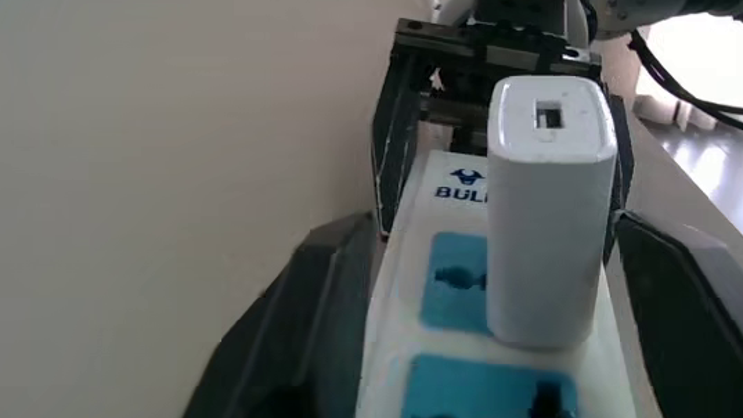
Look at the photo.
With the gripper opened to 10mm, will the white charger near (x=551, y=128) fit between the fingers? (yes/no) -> No.
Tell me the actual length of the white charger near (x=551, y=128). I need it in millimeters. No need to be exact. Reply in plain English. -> The object referred to as the white charger near (x=551, y=128) is roughly 54mm long.
